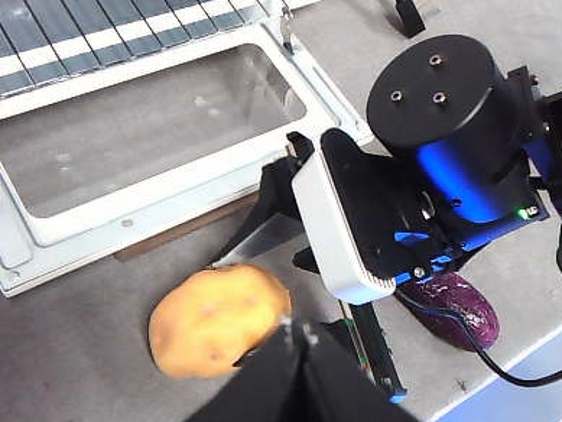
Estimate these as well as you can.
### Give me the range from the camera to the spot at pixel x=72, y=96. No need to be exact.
0.49 metres.

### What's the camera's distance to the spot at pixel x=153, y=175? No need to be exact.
0.51 metres.

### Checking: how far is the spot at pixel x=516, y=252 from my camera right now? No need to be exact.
0.53 metres.

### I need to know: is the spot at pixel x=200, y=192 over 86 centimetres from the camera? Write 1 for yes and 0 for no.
0

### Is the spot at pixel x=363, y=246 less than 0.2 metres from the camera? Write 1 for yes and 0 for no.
0

